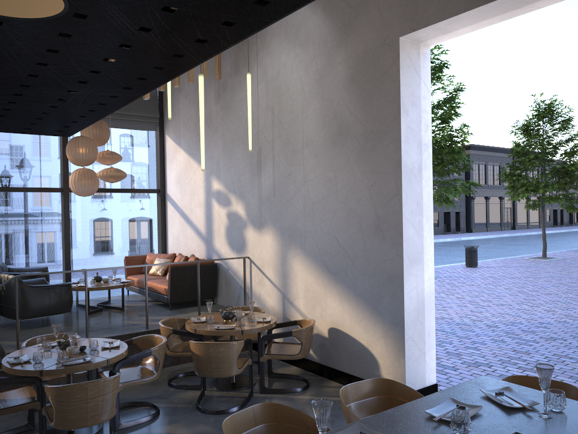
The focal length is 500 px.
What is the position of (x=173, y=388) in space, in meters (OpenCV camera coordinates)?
(-1.36, 2.02, 5.91)

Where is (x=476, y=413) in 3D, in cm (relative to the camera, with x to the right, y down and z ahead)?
(85, 89, 227)

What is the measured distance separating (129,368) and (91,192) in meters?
3.88

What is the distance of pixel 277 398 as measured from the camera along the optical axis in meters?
5.51

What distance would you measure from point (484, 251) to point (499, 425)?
26140mm

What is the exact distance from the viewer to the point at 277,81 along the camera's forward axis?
6.89 meters

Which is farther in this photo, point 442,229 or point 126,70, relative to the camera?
point 442,229

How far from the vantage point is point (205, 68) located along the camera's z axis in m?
7.58

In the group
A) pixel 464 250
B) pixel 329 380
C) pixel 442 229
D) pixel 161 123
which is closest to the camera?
pixel 329 380

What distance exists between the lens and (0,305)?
6.85 metres

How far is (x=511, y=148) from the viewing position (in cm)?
2136

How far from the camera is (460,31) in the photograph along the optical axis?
197 inches

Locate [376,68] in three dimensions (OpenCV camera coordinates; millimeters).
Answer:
(942, -1601, 5409)

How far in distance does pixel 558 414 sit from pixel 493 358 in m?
5.13

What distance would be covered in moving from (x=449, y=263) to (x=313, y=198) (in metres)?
16.1

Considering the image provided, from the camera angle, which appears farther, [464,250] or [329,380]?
[464,250]

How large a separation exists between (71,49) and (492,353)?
7.60 meters

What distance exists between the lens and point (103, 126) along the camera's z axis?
27.0ft

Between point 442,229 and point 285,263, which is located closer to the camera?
point 285,263

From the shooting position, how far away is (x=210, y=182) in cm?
852

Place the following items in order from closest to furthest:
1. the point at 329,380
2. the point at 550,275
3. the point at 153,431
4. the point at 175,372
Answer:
the point at 153,431
the point at 329,380
the point at 175,372
the point at 550,275

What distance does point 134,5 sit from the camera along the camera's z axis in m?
0.63

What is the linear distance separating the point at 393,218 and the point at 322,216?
114cm
